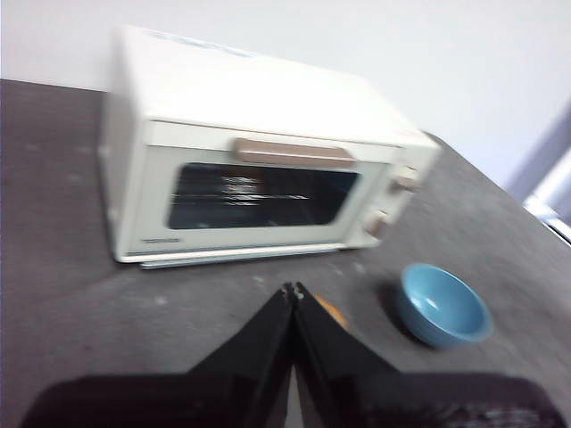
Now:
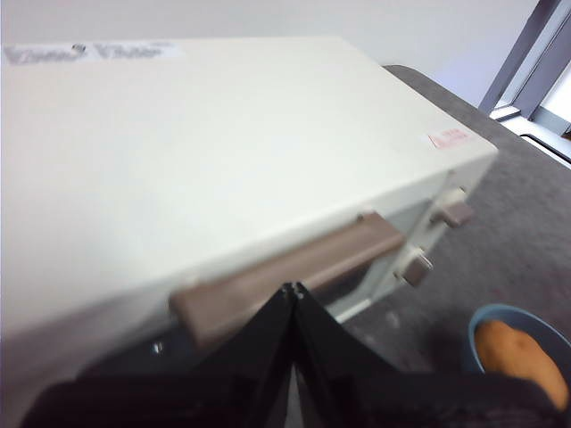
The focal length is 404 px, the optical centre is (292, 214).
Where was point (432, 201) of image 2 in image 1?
[389, 165]
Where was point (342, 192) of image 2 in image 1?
[328, 131]
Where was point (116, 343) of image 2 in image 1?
[201, 158]
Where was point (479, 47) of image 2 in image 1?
[499, 131]
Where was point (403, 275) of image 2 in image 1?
[370, 232]
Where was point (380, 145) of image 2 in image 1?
[360, 123]
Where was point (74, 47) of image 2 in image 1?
[201, 41]
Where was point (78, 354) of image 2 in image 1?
[186, 153]
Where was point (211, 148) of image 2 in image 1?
[264, 96]
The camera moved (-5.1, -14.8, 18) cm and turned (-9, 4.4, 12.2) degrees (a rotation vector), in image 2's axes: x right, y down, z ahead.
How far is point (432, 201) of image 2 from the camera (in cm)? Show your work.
Same point in image 1: (389, 165)
Lens distortion: small
Without the rotation = (389, 165) rotated by (9, -4.4, -12.2) degrees = (340, 84)
Disparity in y = 84 − 201 = -117 px
Pixels from centre = 84 − 214 = -130 px
Depth = (focal length × move down − pixels from centre × move ahead) / disparity = (404 × (-14.8) − (-130) × 18) / (-117) = (-5979.2 − (-2340)) / (-117) = -3639.2 / (-117) = 31.1 cm
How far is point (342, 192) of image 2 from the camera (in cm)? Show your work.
Same point in image 1: (328, 131)
Lens distortion: small
Without the rotation = (328, 131) rotated by (9, -4.4, -12.2) degrees = (272, 60)
Disparity in y = 60 − 192 = -132 px
Pixels from centre = 60 − 214 = -154 px
Depth = (focal length × move down − pixels from centre × move ahead) / disparity = (404 × (-14.8) − (-154) × 18) / (-132) = (-5979.2 − (-2772)) / (-132) = -3207.2 / (-132) = 24.3 cm
